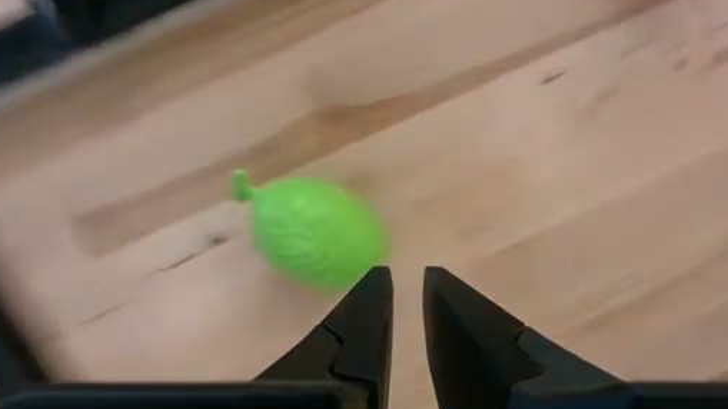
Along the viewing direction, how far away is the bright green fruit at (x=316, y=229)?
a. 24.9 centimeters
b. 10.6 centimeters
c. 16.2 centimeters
a
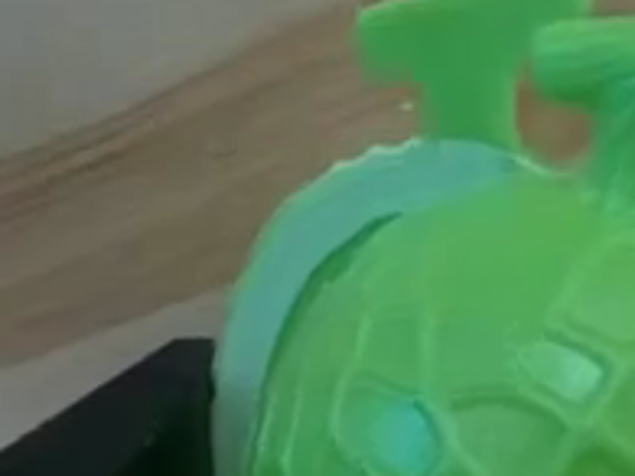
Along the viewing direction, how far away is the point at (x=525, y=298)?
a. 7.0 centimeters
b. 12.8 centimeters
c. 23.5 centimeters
a
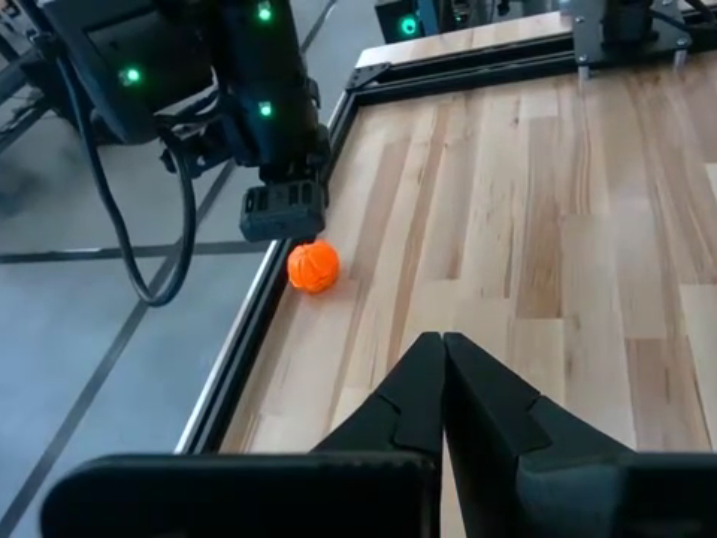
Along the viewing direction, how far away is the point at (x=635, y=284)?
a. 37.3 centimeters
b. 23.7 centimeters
a
